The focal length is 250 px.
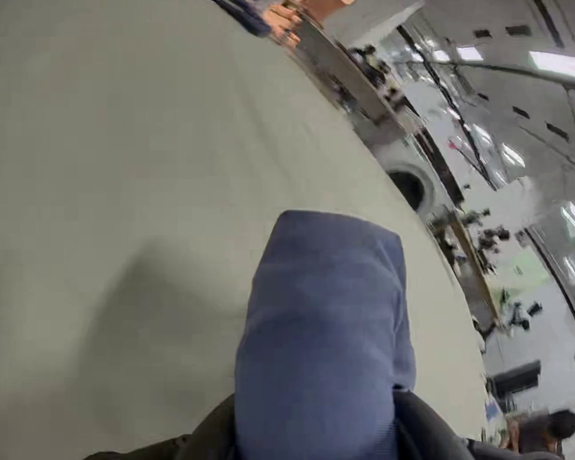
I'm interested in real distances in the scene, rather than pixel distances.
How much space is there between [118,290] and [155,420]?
70 millimetres

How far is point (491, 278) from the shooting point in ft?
13.22

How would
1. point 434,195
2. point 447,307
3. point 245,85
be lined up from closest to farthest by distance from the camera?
point 245,85 → point 447,307 → point 434,195

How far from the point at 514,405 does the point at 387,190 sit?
26.340 ft

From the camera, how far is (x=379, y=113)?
132.8 cm

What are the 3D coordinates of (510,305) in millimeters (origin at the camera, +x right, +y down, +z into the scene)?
(3781, 1171, 3021)

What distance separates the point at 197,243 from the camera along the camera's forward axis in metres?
0.17

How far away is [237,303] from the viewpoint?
0.17 metres

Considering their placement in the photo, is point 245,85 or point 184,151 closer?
point 184,151

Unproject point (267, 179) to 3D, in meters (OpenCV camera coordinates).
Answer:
(-0.022, -0.056, 0.276)

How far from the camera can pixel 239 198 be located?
0.23m

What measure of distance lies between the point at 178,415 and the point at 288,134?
1.251 ft

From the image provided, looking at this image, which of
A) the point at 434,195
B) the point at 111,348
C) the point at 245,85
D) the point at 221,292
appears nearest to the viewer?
the point at 111,348

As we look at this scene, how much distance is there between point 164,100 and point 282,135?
0.19 meters

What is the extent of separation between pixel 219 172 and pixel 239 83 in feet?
0.71

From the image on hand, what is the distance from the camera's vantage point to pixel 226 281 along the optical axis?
0.17 meters

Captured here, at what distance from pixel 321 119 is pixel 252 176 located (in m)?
0.42

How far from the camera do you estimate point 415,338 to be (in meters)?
0.37

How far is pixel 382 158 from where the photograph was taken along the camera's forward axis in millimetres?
1353

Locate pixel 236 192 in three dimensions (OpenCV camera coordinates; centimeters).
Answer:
(-4.7, -3.4, 22.7)

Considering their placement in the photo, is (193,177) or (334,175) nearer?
(193,177)

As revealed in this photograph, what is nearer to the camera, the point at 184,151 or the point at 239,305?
the point at 239,305

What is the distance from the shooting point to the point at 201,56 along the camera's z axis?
1.018 feet
